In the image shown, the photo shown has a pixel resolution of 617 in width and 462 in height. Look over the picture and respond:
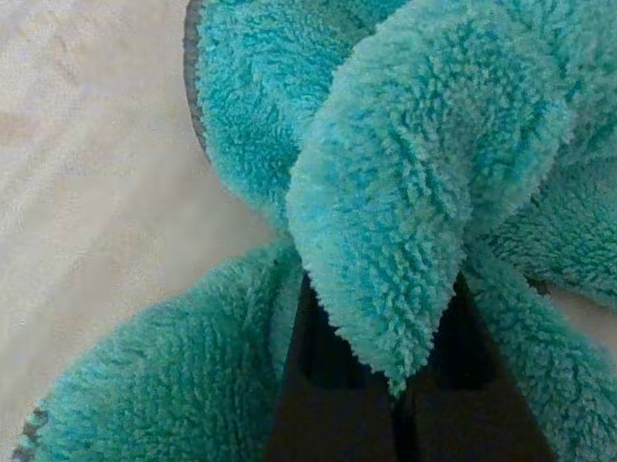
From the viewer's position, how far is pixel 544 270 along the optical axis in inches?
4.53

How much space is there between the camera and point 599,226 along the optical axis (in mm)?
111

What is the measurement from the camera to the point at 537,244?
0.366 ft

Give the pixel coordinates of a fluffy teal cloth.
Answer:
(471, 127)

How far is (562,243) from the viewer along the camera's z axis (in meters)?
0.11
